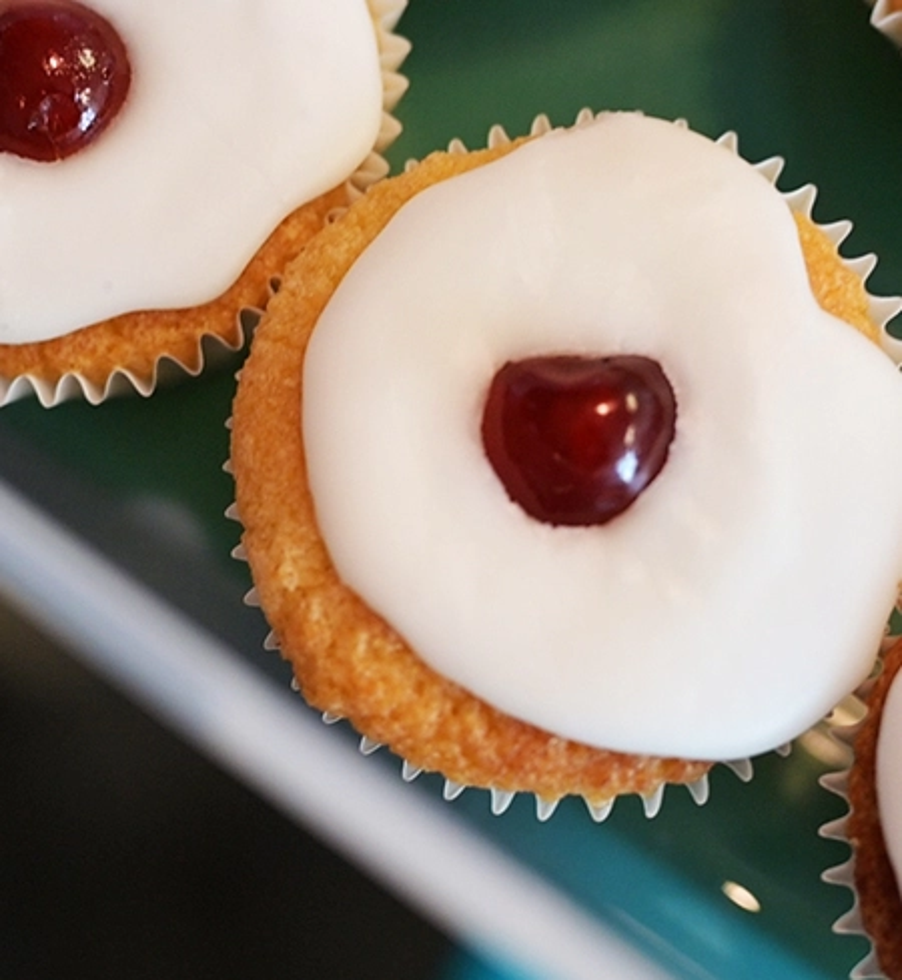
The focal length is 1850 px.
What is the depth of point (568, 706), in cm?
17.8
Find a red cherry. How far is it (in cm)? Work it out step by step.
Location: (578, 433)
Edges: (486, 453), (674, 411)
Apparent size = sqrt((674 - 486)^2 + (453 - 411)^2) = 193 px
True size ≈ 1.8 cm
Distance = focal length * true size / apparent size = 1850 * 1.8 / 193 = 17.3 cm
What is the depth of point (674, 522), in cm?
17.6
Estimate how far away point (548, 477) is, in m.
0.17
